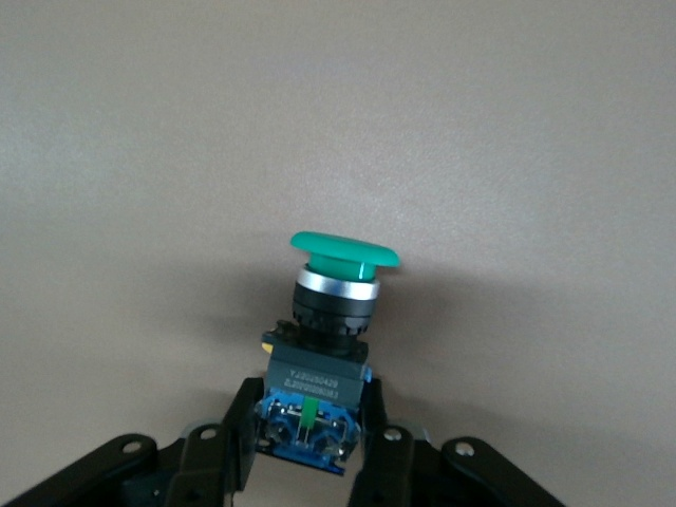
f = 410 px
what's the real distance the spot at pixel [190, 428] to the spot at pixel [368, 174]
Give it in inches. 4.3
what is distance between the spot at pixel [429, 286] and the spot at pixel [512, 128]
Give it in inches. 2.7
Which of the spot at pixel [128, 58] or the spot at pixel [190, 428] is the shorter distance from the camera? spot at pixel [190, 428]
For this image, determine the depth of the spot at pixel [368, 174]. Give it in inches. 6.4
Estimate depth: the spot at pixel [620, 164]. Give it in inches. 6.0
